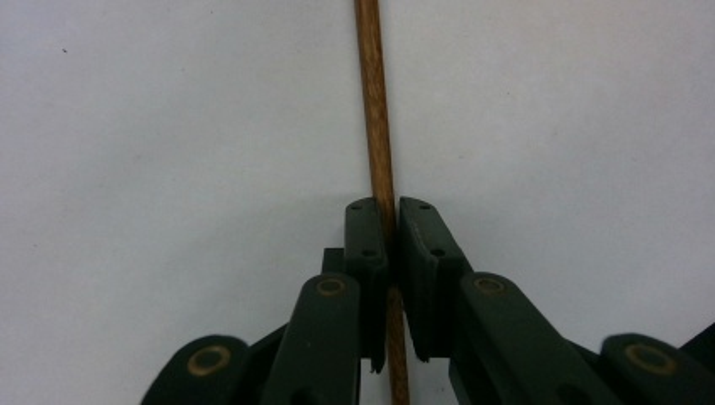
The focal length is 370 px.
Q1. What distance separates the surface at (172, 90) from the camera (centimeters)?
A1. About 10.7 centimeters

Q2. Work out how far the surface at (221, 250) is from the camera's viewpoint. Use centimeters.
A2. About 11.0 centimeters

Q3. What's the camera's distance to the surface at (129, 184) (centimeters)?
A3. About 10.9 centimeters

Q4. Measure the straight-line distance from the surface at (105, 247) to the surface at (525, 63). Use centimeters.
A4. About 13.7 centimeters

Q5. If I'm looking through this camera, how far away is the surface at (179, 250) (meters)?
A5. About 0.109 meters

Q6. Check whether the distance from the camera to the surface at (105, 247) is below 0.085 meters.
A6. No

